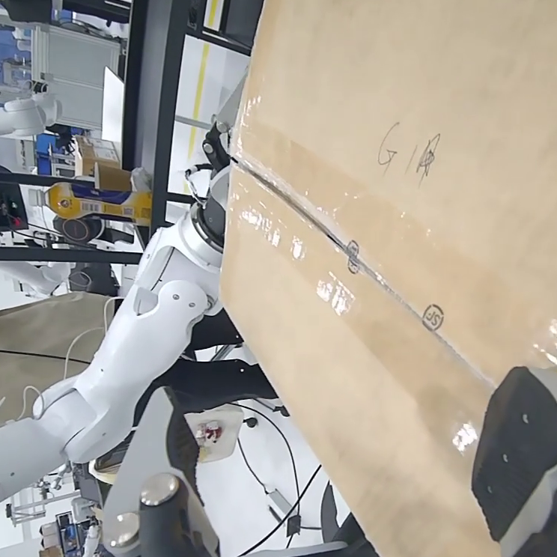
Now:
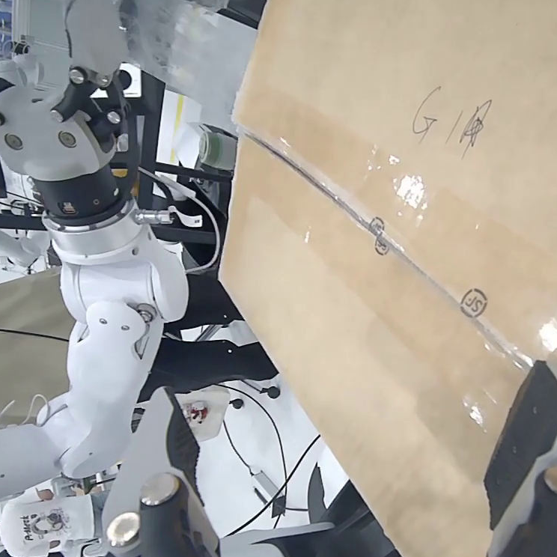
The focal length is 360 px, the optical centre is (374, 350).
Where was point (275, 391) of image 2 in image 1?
[285, 409]
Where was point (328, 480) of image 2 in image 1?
[340, 498]
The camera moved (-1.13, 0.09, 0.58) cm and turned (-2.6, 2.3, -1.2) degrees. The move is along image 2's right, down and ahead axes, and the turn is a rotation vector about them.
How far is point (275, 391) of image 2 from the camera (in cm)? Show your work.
Same point in image 1: (285, 409)
Lens distortion: small
Without the rotation = (285, 409) rotated by (2.6, -2.3, 1.2) degrees = (269, 391)
Disparity in x = 269 - 275 = -6 px, too small to triangulate
Depth ≈ 147.1 cm
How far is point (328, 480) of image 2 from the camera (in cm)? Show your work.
Same point in image 1: (340, 498)
Lens distortion: small
Without the rotation = (340, 498) rotated by (2.6, -2.3, 1.2) degrees = (323, 479)
Disparity in x = 323 - 328 = -5 px, too small to triangulate
Depth ≈ 88.1 cm
